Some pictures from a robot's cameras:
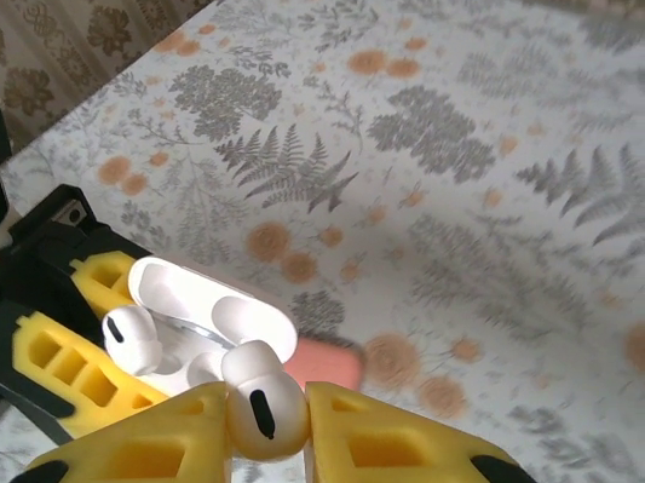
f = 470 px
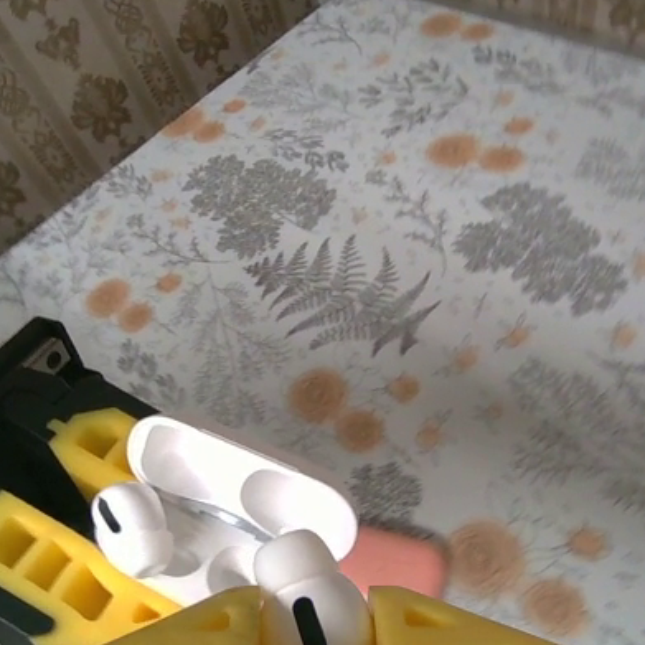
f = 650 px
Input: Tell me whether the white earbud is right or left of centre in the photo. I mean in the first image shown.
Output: left
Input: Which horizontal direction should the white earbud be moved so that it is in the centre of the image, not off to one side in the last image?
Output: right
